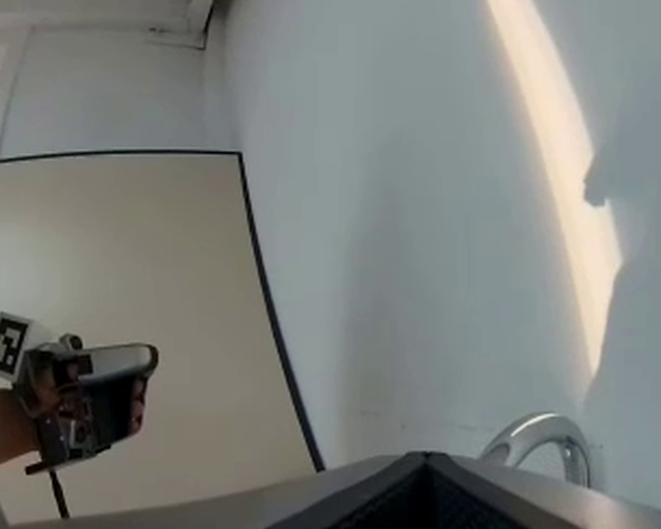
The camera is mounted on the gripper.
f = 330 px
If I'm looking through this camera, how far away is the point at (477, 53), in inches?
13.6 in.

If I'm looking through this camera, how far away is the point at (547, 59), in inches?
10.5 in.

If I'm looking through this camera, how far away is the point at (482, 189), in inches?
14.0 in.

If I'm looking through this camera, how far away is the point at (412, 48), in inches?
17.6 in.

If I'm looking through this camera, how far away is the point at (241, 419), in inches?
33.1 in.

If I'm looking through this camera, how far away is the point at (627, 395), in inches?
8.1 in.

